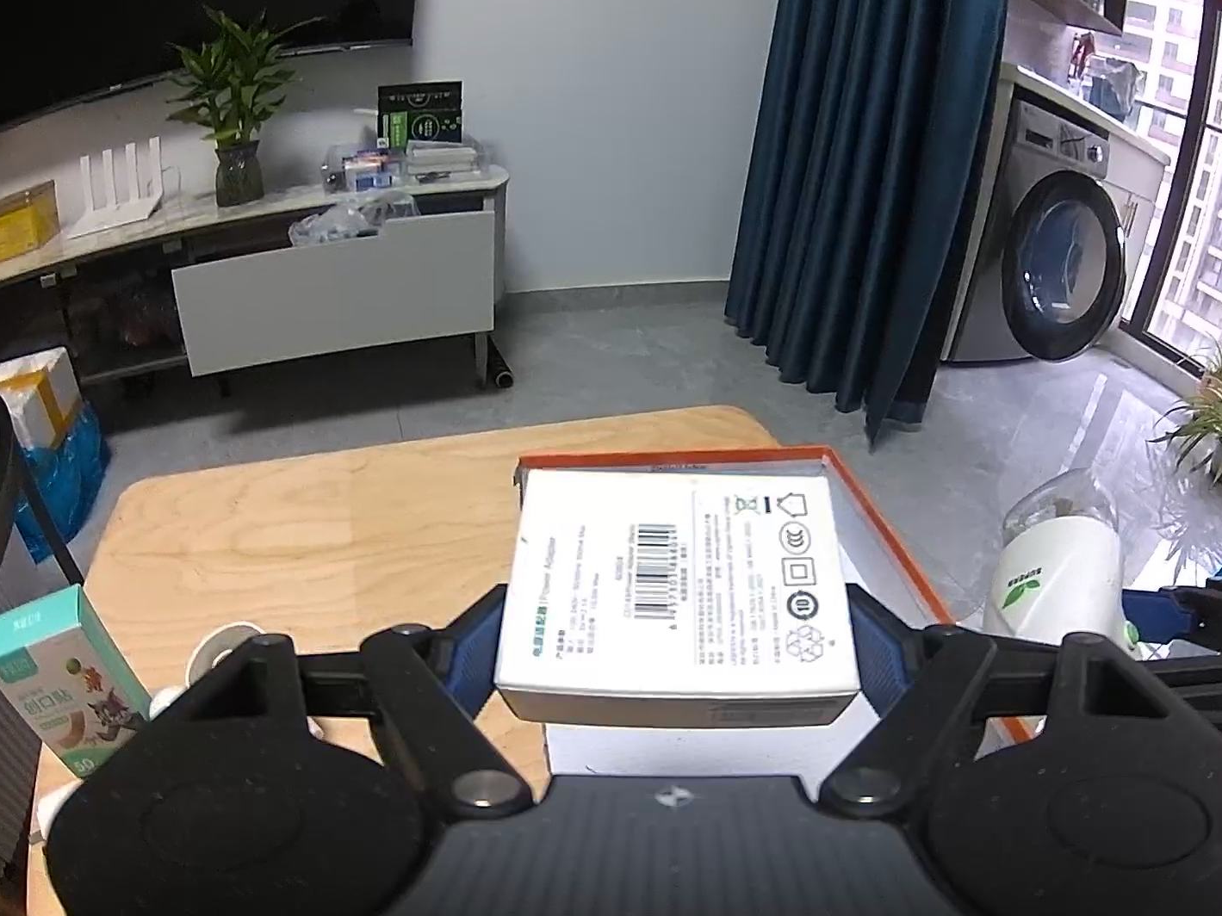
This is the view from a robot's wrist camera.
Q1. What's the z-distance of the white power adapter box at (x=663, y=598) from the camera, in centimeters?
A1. The depth is 12.8 cm.

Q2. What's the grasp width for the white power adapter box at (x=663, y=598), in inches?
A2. About 2.8 in across.

